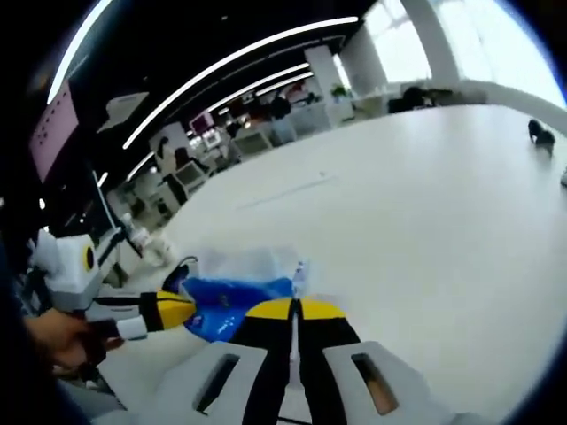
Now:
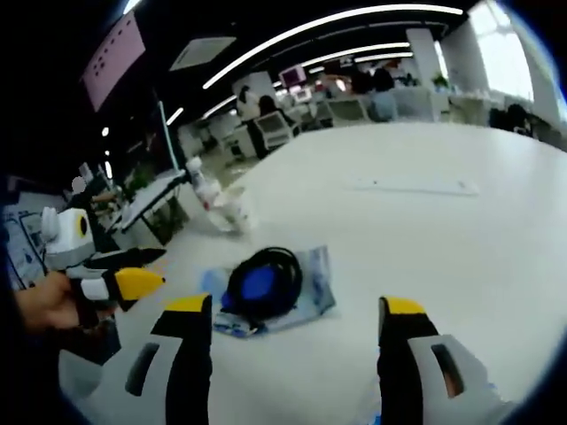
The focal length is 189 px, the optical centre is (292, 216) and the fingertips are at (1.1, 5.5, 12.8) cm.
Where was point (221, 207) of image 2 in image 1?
[150, 244]
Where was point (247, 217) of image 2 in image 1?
[169, 248]
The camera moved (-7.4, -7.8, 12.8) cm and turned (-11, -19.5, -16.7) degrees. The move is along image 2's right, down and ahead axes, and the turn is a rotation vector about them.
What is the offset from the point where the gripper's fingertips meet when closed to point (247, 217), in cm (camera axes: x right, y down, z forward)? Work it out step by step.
In image 1: (169, 248)
Lens distortion: significant, but it mostly cancels in the depth
With the camera's turn undone = (169, 248) rotated by (11, 19.5, 16.7) degrees = (247, 187)
Disparity in y = 187 - 217 = -30 px
Pixels from centre = 187 - 216 = -29 px
Depth = (focal length * move down - pixels from centre * move ahead) / disparity = (189 * (-7.8) - (-29) * 12.8) / (-30) = (-1474.2 - (-371.2)) / (-30) = -1103 / (-30) = 36.8 cm
Right of the camera: about -8.9 cm
Down from the camera: about 0.2 cm
From the fingertips = (right, down, depth) - fingertips = (-8.9, 0.2, 36.8) - (1.1, 5.5, 12.8) = (-10.0, -5.3, 24.0) cm
Between the fingers? no
